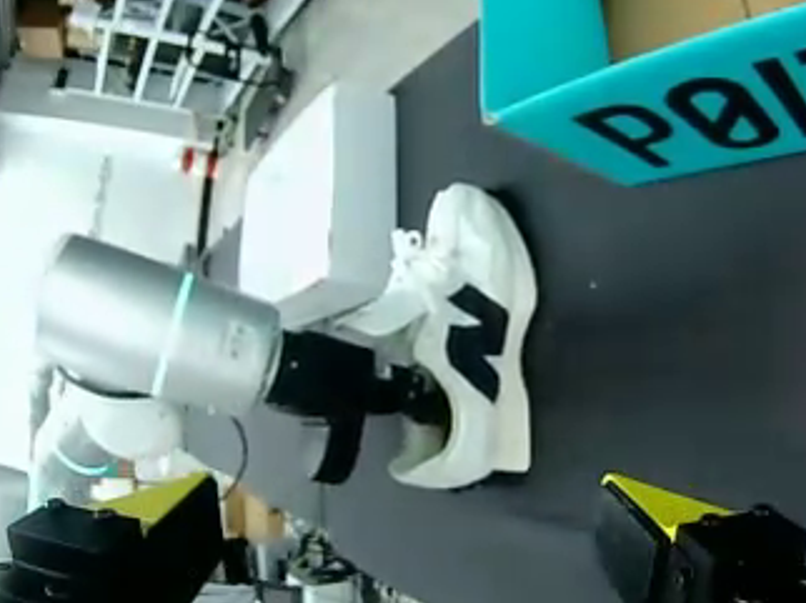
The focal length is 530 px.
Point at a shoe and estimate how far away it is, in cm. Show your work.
Location: (466, 281)
Opposite edges: (450, 188), (450, 486)
Size in the image = 486 - 188 = 298 px
Actual size ≈ 27.9 cm
Depth = focal length · actual size / size in the image = 530 · 27.9 / 298 = 49.6 cm
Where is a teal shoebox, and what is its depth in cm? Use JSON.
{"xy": [649, 71], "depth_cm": 22.9}
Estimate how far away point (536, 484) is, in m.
0.453
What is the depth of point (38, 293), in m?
0.300
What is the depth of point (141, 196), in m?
4.444
